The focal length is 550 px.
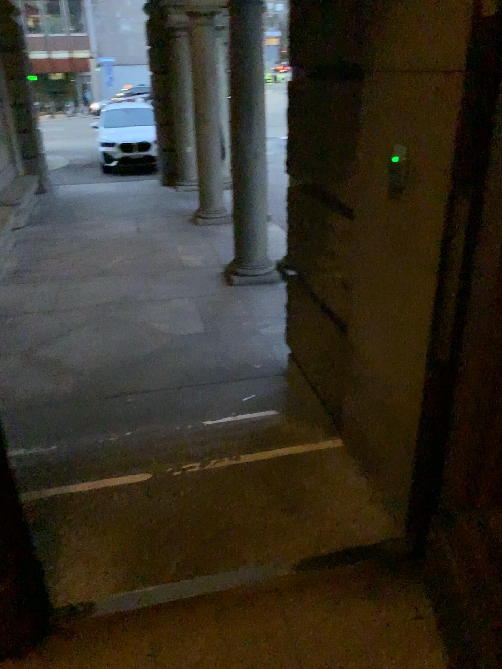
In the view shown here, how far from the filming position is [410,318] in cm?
171

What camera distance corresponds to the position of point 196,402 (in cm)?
418

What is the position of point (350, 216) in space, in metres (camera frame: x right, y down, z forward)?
(0.38, -0.42, 2.10)

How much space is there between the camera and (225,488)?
217 centimetres

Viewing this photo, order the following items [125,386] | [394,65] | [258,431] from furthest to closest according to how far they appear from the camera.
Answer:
[125,386] > [258,431] > [394,65]

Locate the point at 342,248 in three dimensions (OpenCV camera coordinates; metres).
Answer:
(0.38, -0.32, 2.24)

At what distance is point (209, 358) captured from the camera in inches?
194

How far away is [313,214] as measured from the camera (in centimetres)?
258

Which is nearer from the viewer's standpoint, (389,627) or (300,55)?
(389,627)

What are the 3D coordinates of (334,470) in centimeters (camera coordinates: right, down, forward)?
(34, 58, 224)

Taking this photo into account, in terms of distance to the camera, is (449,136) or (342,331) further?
(342,331)

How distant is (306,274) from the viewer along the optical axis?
109 inches

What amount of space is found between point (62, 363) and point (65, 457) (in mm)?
1832

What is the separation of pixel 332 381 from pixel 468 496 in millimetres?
1212

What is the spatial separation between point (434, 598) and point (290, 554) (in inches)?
18.8

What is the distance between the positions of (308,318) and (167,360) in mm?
2355

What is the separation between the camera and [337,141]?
2.18 metres

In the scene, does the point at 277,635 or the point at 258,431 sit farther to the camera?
the point at 258,431

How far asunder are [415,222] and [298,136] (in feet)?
3.93

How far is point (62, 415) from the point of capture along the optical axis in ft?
13.3

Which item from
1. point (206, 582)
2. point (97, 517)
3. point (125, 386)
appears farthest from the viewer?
point (125, 386)

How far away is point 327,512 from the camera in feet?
6.63

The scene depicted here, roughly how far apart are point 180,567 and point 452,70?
65.0 inches
